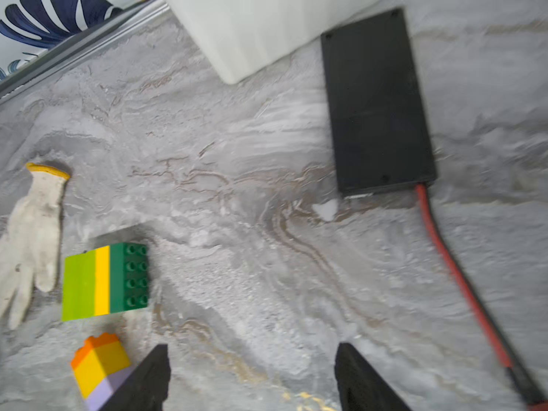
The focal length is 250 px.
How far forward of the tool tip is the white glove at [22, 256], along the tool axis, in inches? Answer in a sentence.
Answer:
Along the tool axis, the white glove at [22, 256] sits beyond the tool tip by 8.4 in.
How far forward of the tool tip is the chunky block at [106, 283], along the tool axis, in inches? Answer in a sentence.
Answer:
Along the tool axis, the chunky block at [106, 283] sits beyond the tool tip by 5.2 in.
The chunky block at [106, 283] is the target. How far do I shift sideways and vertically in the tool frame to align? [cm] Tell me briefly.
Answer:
Move 15.1 cm left and 7.9 cm down.
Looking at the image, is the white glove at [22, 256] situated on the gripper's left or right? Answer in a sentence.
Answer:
With respect to the fingers, the white glove at [22, 256] is located on the left.
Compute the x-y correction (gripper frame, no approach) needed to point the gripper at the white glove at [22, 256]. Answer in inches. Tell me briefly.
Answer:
The gripper should go 12.5 in left and 4.2 in down.
